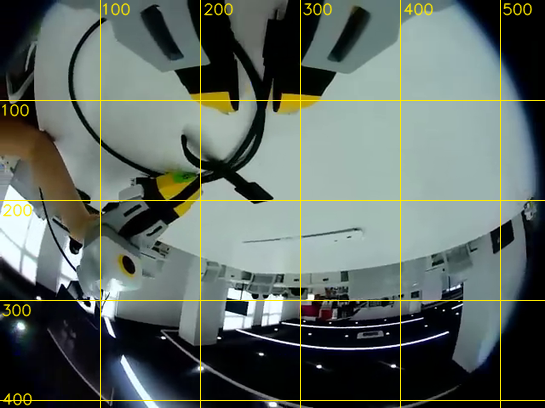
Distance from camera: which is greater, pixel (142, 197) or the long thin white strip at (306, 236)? The long thin white strip at (306, 236).
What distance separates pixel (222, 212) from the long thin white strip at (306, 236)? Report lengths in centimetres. About 18.5 cm.
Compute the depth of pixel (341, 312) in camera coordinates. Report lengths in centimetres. About 374.4 cm.
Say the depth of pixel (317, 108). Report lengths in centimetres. About 12.0 cm.
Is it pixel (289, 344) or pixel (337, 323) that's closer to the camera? Pixel (289, 344).
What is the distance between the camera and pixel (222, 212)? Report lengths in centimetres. About 31.0 cm.
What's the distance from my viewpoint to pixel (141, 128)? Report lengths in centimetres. About 15.1 cm.
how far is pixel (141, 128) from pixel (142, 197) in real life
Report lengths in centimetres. About 7.8 cm.
